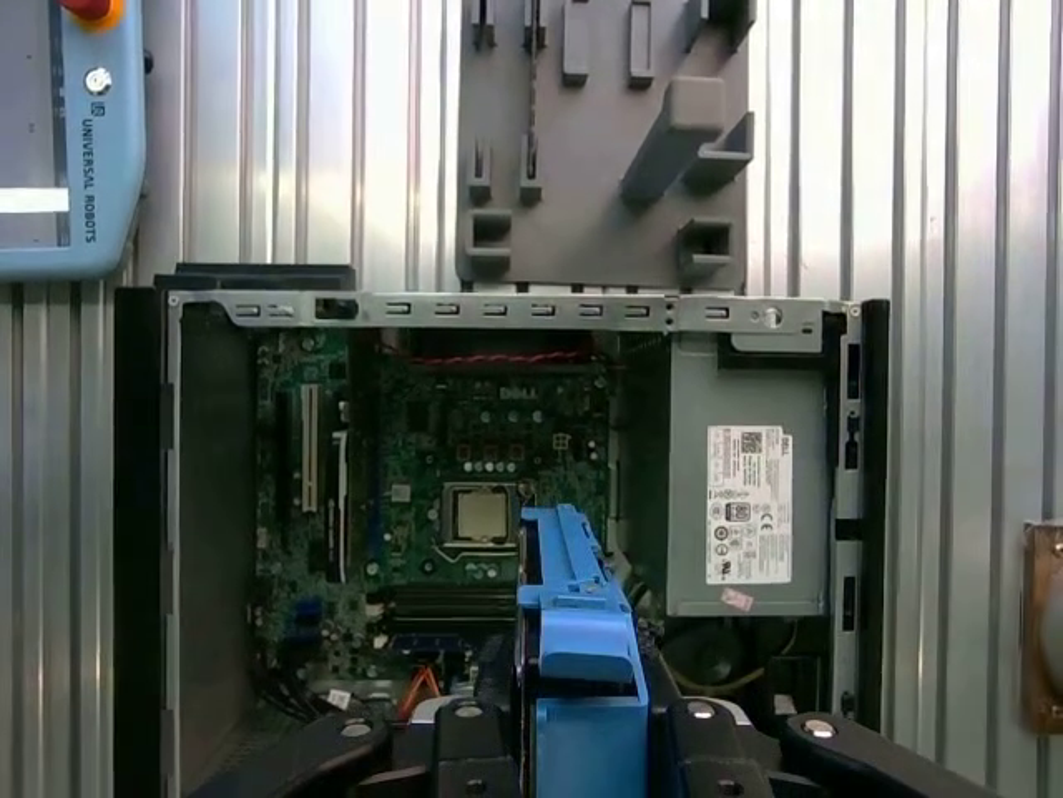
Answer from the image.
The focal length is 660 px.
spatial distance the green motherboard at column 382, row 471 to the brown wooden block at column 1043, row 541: 48.3 cm
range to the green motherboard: 45.5 cm
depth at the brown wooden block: 47.7 cm
